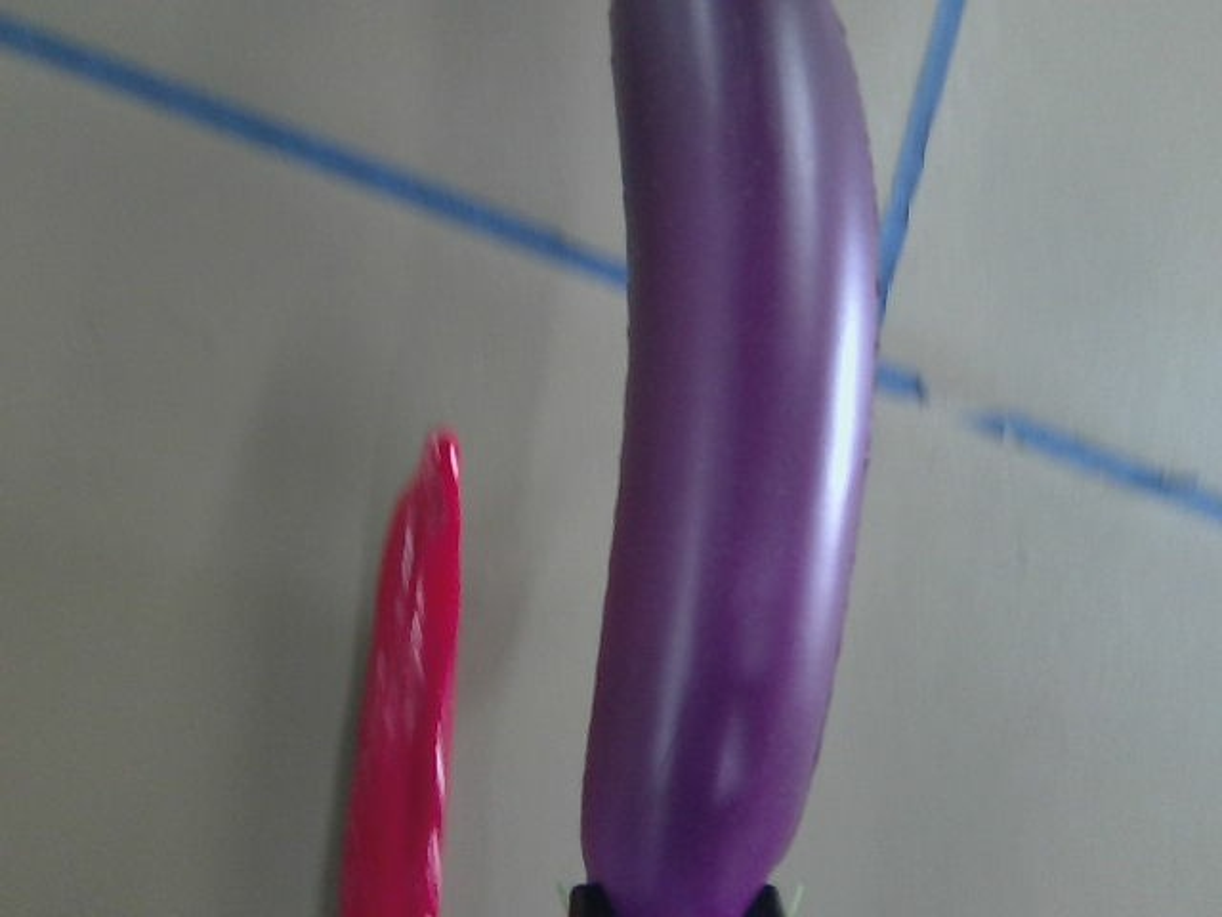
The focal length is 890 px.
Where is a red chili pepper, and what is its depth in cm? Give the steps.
Pixel: (396, 807)
Endpoints: (367, 673), (453, 679)
Span in pixels = √((453 - 367)² + (679 - 673)²) = 86 px
Real span ≈ 2.4 cm
Depth = focal length · real span / span in pixels = 890 · 2.4 / 86 = 24.8 cm
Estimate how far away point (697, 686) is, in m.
0.13
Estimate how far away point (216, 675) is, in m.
0.26
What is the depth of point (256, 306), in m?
0.27
